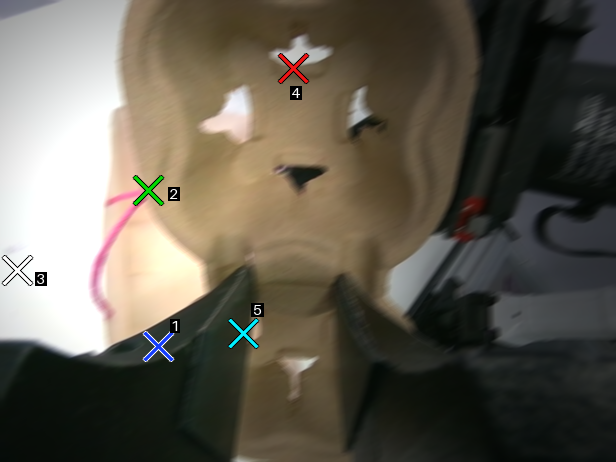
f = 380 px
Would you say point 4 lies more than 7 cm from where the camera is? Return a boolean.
True
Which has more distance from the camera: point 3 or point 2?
Point 3
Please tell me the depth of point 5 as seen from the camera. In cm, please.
Around 12.2 cm
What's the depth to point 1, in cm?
Around 7.4 cm
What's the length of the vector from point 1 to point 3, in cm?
Around 46.7 cm
